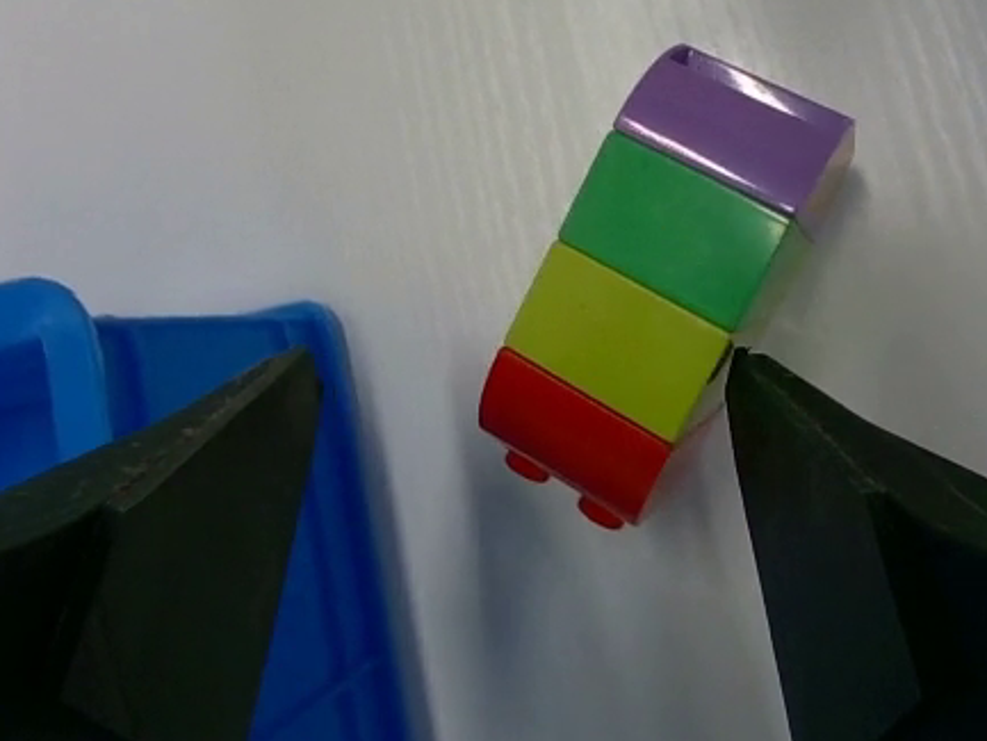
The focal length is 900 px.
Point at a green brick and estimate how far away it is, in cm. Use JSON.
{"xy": [675, 231], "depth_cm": 13.5}
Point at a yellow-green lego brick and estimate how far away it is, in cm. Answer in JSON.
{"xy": [589, 324], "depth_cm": 13.9}
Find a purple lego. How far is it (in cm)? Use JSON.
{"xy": [705, 112], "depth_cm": 13.8}
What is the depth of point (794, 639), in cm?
11.3
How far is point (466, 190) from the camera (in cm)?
21.2
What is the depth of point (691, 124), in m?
0.137
